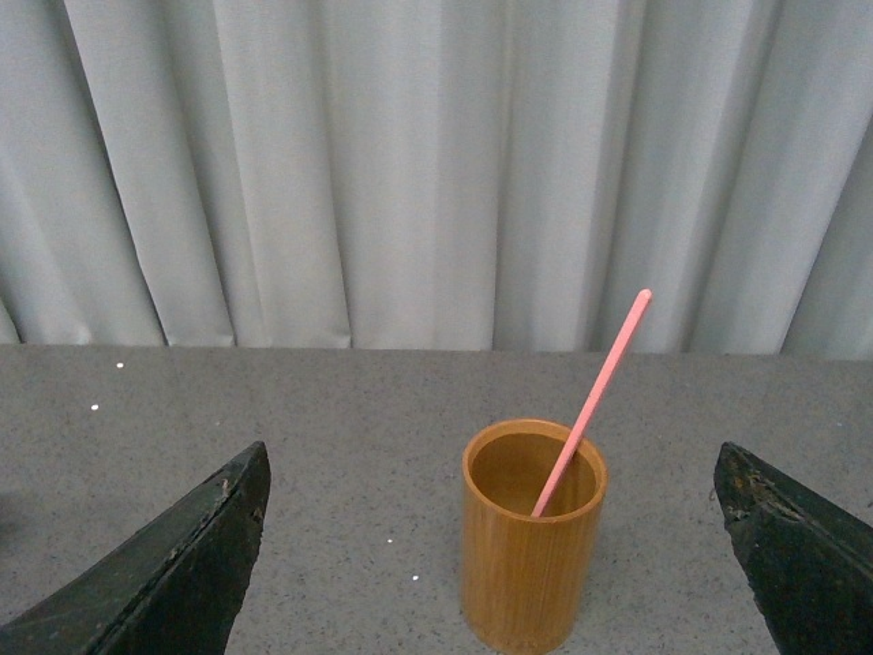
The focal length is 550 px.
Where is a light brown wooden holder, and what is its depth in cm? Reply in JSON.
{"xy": [523, 562], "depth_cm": 29.6}
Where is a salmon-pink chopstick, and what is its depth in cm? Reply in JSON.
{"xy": [644, 296], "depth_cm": 31.0}
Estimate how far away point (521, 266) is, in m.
0.647
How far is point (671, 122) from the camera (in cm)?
56.0
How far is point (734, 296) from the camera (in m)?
0.665
